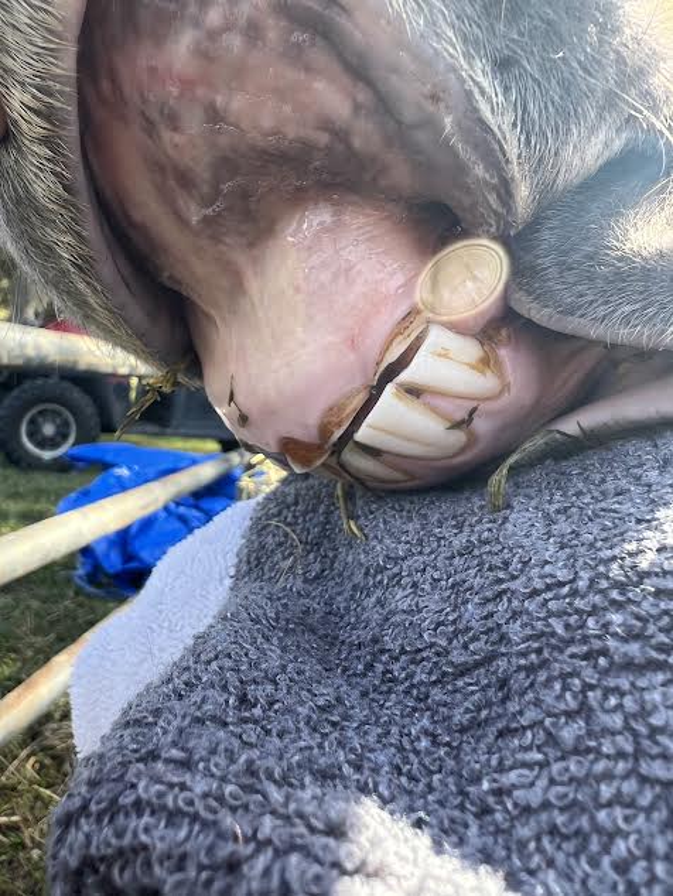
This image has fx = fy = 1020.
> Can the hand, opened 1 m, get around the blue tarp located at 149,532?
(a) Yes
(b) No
(a) Yes
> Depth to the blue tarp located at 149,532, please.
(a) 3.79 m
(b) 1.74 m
(a) 3.79 m
